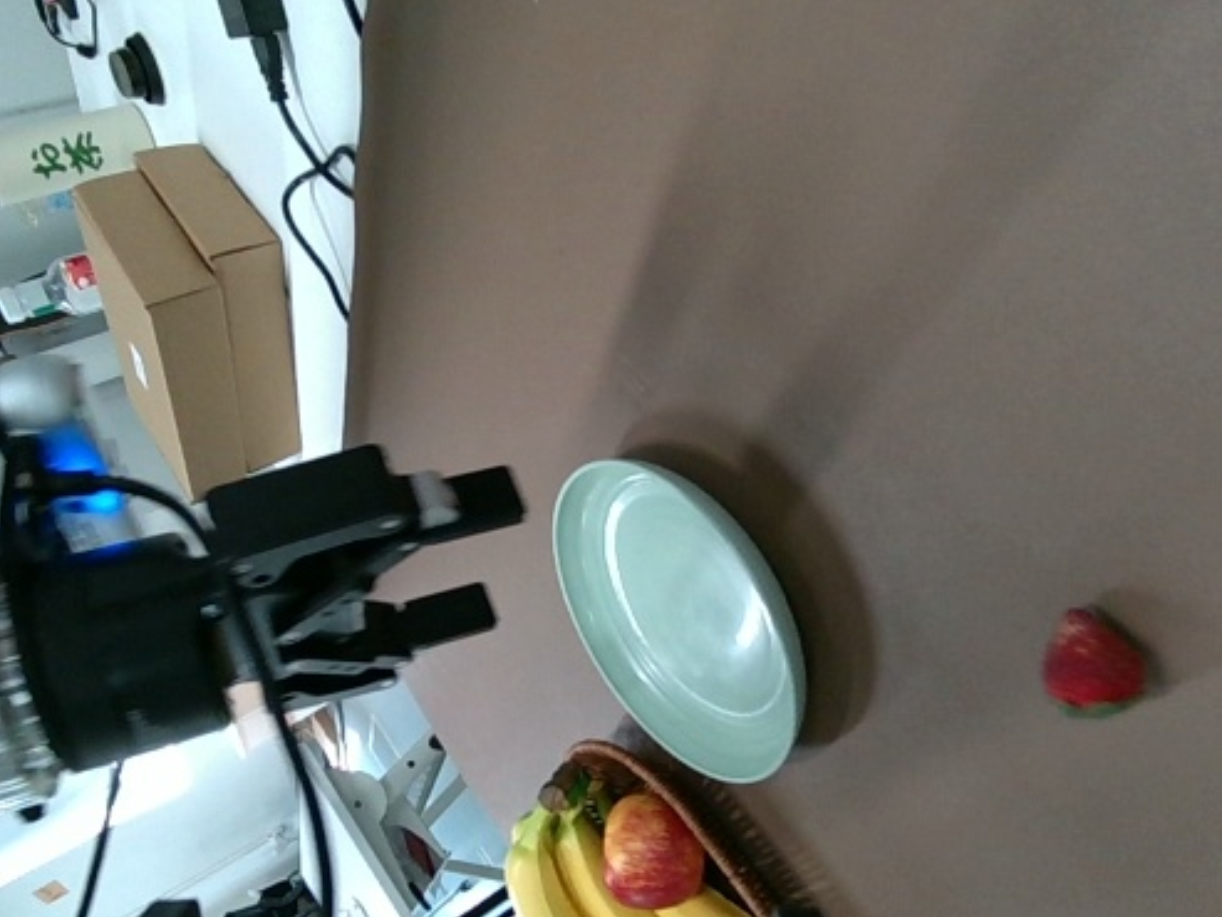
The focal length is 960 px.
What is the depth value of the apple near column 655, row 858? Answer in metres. 0.596m
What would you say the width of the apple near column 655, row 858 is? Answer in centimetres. 6.2cm
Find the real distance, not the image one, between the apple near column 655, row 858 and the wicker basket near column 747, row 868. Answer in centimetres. 5.9cm
